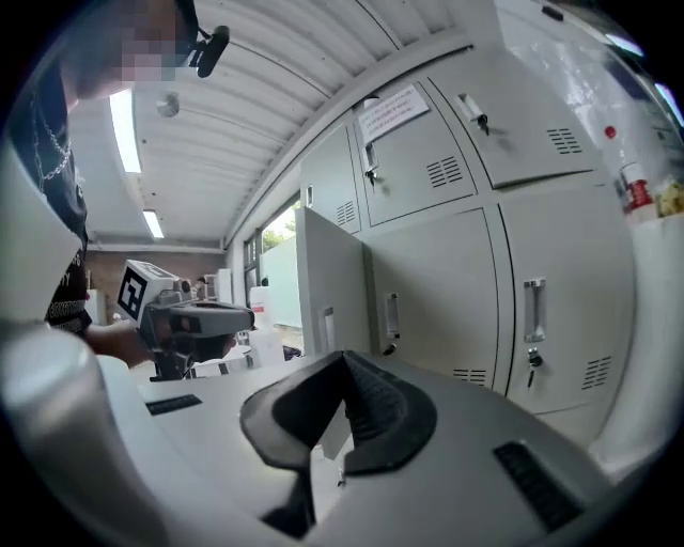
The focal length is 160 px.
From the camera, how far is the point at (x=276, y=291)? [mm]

approximately 2592 millimeters

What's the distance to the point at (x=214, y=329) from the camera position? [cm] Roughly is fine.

approximately 16 centimeters

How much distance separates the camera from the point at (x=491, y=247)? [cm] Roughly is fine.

approximately 24 centimeters

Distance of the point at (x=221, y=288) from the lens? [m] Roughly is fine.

approximately 3.22 meters

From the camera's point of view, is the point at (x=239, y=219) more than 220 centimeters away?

yes

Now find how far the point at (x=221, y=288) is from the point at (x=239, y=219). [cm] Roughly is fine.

approximately 168 centimeters

